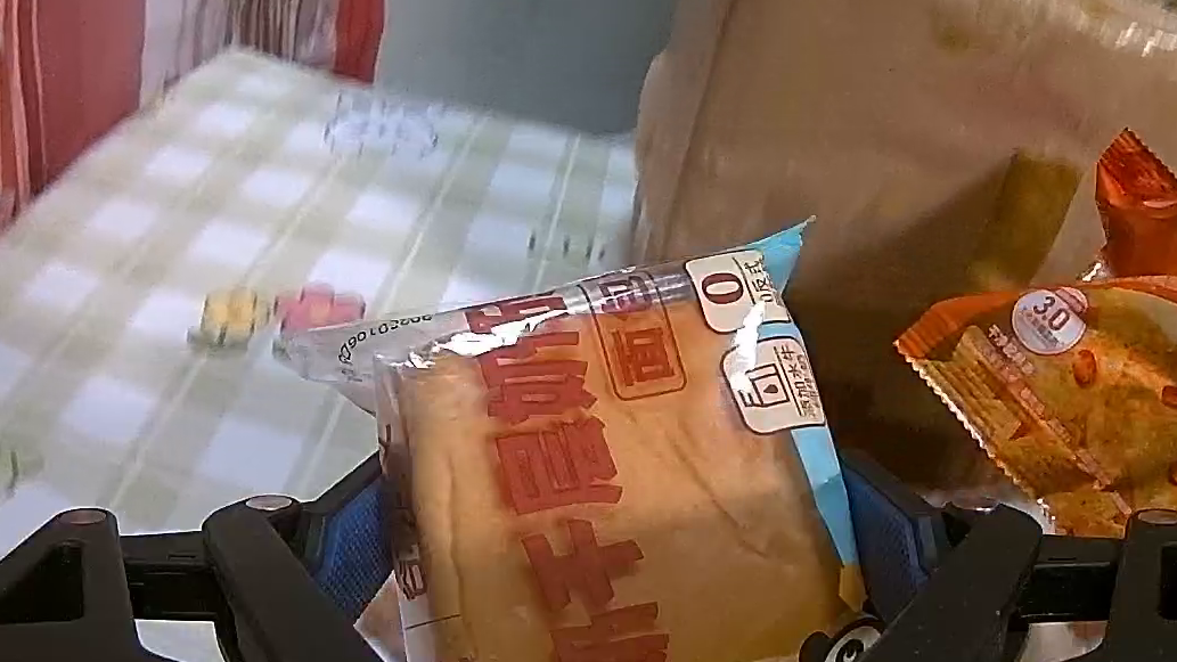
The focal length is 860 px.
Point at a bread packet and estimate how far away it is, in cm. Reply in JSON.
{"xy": [620, 511], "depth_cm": 11.6}
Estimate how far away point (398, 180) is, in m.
0.47
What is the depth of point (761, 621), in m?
0.11
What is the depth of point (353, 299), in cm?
37.5
